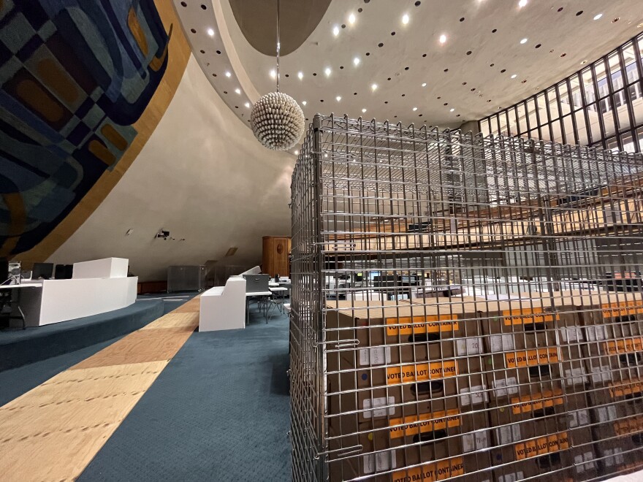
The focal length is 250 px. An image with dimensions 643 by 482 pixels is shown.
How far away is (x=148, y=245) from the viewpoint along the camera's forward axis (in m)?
8.11

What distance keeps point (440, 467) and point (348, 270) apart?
617 mm

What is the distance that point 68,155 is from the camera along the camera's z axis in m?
4.11

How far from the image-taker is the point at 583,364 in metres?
0.85

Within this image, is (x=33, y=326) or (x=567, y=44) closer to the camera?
(x=33, y=326)

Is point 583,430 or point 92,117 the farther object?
point 92,117

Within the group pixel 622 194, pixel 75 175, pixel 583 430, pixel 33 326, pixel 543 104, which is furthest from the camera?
pixel 543 104

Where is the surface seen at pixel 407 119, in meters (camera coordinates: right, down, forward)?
(2.87, -4.06, 8.47)

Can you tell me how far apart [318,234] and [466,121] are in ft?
36.2

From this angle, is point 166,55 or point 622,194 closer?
point 622,194

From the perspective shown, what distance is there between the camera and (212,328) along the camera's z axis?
184 inches

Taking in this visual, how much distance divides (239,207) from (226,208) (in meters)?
0.54

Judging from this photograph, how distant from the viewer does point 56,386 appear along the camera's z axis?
2.44 metres

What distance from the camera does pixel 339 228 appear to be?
3.48 ft

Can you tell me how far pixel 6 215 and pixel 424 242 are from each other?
5991 mm

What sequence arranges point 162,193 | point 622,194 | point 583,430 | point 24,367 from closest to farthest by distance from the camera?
point 583,430, point 622,194, point 24,367, point 162,193

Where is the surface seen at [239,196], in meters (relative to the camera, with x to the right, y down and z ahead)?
(-3.02, -1.65, 9.33)

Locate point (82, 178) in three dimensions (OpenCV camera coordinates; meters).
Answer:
(-4.43, -1.16, 4.70)

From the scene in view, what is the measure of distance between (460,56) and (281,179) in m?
6.51

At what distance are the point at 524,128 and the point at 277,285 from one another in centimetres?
1050

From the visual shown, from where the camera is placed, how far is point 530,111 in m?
8.85

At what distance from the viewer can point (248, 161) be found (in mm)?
8609

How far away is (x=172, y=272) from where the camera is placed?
1031 cm
